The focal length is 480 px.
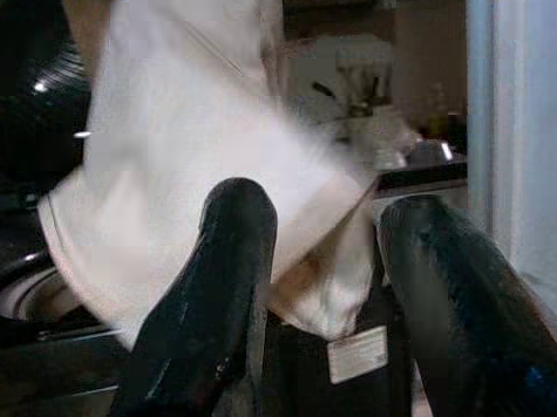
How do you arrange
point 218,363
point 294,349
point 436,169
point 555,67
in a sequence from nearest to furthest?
1. point 218,363
2. point 555,67
3. point 294,349
4. point 436,169

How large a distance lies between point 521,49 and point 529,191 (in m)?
0.112

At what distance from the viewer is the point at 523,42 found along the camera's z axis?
35.4 centimetres

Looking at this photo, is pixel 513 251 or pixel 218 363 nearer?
pixel 218 363

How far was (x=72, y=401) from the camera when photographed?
44.9 cm

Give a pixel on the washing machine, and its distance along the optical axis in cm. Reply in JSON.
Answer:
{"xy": [6, 284], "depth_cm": 60.2}

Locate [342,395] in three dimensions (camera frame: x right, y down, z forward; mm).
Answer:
(67, 192, 495)

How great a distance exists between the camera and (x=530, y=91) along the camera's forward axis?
1.151 feet

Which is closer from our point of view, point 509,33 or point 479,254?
point 479,254

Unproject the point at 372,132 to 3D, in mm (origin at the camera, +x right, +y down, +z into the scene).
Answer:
(244, -198, 1219)

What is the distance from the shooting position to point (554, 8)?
322 mm

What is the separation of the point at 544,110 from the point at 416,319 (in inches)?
12.76

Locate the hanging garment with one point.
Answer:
(194,165)

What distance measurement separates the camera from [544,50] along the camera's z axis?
334 millimetres

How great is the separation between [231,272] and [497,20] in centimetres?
39.1

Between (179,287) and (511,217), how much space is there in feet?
1.260

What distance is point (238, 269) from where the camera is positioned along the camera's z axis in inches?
2.79

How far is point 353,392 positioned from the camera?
498 millimetres

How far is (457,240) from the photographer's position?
76mm
